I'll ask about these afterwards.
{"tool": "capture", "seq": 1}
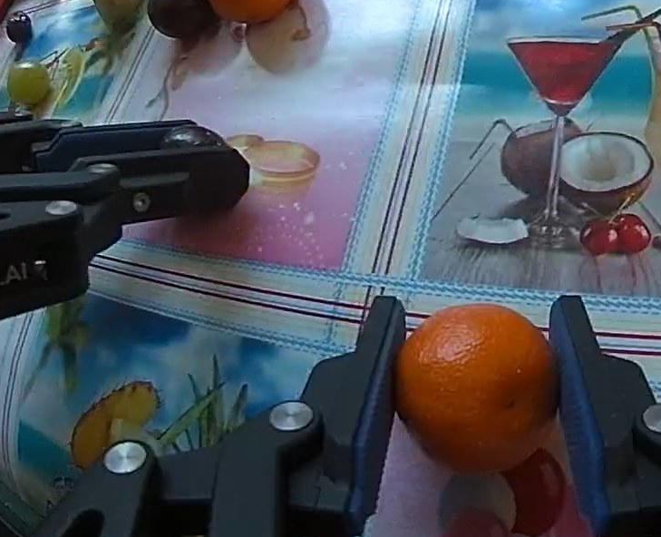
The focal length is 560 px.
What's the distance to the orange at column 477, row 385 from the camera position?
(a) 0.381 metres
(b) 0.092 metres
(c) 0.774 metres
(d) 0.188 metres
(b)
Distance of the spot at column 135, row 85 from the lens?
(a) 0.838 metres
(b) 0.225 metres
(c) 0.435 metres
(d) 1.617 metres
(b)
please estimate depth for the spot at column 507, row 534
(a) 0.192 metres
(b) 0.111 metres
(b)
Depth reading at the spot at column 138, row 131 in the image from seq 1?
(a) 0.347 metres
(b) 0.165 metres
(b)
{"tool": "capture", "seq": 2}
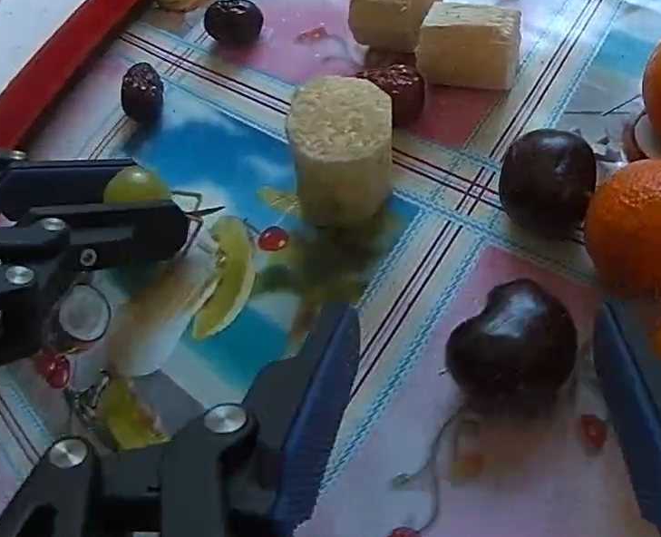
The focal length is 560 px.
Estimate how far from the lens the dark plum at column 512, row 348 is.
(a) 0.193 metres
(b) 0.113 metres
(b)
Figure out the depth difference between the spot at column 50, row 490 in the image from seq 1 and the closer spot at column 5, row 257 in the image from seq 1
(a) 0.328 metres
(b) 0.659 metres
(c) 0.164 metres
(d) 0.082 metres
(d)
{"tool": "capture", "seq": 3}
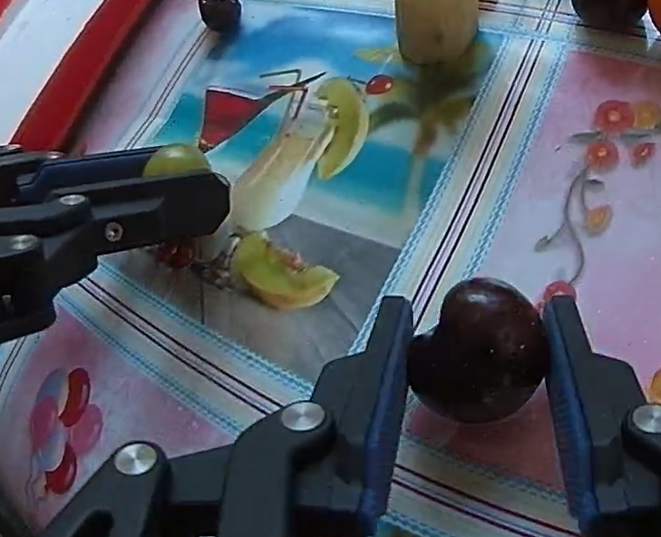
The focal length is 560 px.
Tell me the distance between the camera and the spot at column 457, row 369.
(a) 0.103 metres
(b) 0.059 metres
(a)
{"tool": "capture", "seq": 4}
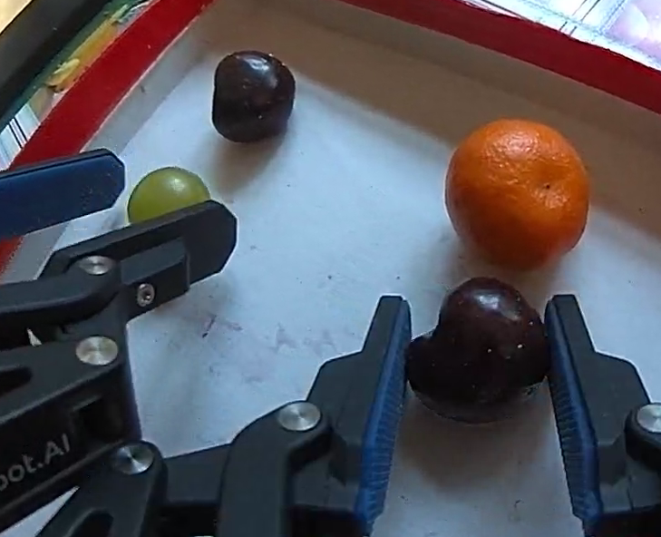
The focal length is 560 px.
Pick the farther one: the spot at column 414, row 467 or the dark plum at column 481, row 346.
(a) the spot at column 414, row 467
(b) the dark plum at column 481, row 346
(a)
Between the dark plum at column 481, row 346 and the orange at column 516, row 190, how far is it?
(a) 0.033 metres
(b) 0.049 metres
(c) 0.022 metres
(a)
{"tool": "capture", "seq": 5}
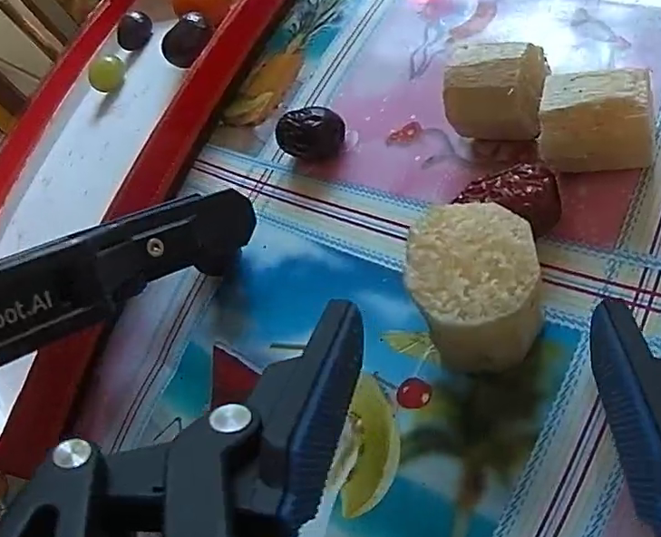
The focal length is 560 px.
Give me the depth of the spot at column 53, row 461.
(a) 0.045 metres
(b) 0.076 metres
(b)
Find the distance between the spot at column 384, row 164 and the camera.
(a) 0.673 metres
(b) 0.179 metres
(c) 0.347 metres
(b)
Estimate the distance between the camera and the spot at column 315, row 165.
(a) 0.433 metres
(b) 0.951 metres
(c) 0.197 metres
(c)
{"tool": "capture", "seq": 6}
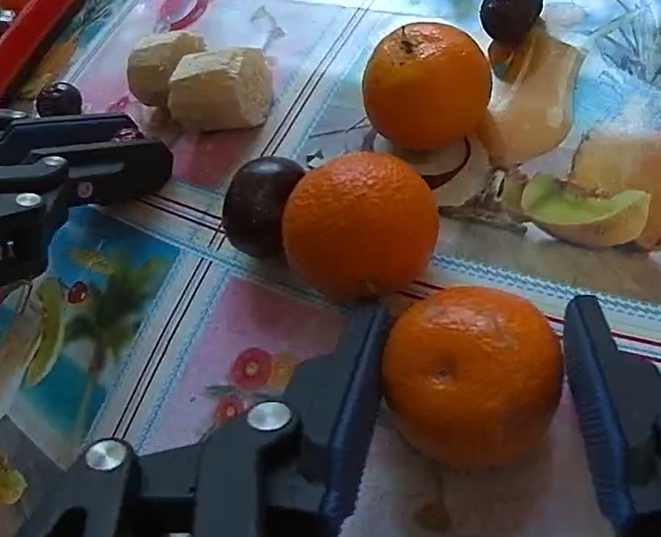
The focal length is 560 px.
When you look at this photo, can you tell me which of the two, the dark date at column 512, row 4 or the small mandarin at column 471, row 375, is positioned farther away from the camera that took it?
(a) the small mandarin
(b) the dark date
(b)
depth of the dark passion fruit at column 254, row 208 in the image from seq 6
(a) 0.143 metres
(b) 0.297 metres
(a)
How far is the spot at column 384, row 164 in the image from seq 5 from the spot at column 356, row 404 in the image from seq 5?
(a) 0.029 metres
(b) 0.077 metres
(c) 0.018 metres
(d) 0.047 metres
(b)
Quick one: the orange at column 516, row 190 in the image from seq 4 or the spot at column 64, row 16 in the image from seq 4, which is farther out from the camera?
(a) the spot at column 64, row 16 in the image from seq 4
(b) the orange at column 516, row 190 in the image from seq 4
(a)
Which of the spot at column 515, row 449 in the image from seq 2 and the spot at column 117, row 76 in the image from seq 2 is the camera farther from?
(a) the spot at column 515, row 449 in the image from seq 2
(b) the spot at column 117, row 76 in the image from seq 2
(b)
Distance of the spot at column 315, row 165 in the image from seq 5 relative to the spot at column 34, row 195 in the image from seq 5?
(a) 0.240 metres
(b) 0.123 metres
(a)
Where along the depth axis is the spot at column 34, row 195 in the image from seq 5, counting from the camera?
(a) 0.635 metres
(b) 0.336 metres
(b)
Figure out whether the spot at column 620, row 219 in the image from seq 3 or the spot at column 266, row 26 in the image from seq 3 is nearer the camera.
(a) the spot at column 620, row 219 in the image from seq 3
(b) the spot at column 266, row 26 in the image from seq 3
(a)
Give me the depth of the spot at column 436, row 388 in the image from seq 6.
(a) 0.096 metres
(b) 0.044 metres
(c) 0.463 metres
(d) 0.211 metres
(a)
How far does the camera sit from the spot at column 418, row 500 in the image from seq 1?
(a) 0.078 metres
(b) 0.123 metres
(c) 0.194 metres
(b)
